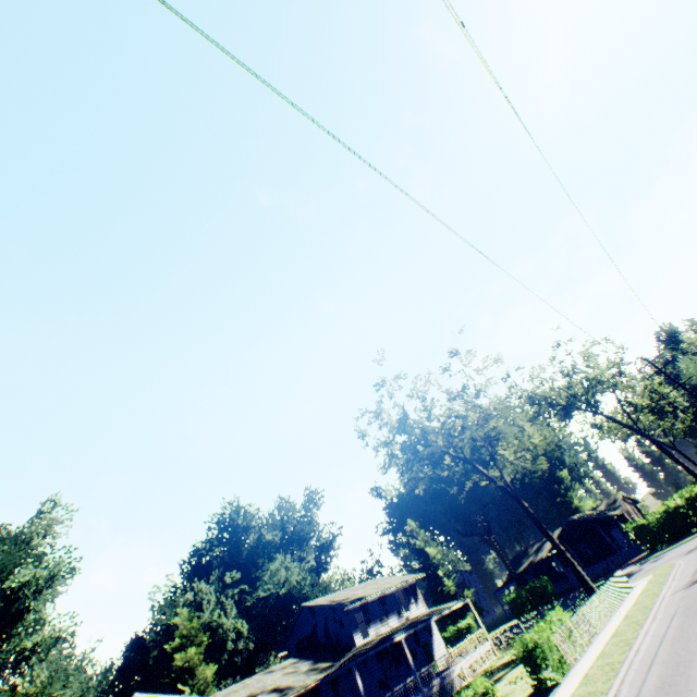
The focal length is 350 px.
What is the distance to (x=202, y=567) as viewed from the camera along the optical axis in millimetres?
49906

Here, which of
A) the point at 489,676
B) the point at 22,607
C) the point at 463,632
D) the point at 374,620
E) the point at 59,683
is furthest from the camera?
the point at 59,683

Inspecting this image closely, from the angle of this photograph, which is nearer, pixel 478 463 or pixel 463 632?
pixel 463 632

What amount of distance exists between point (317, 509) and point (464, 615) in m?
27.2

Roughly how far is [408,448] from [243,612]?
32.4 metres

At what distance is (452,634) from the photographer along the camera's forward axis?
5012cm

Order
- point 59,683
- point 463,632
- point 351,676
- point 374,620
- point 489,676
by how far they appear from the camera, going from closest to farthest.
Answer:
point 489,676
point 351,676
point 374,620
point 463,632
point 59,683

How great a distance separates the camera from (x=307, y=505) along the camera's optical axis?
55.2 meters

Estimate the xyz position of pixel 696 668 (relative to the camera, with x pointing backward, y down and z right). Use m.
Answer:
(-10.33, 9.47, 10.31)

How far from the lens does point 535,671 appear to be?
15.4 m

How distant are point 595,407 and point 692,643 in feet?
146

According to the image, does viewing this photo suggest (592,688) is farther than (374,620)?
No

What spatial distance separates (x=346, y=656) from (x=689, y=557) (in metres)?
26.2

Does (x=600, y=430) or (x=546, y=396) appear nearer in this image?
(x=546, y=396)

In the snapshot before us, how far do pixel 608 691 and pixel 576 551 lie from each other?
5008cm

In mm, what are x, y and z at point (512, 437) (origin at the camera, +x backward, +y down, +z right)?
(-29344, 7473, 13801)

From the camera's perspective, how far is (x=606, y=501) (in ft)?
175

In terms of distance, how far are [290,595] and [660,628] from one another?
41.7 metres

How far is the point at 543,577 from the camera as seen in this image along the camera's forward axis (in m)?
44.2

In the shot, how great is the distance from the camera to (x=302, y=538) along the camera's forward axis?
5231cm

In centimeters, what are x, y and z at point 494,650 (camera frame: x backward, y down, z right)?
(-3027, 2625, 1272)

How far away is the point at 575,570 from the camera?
2606 centimetres

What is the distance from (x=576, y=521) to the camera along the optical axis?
157 ft
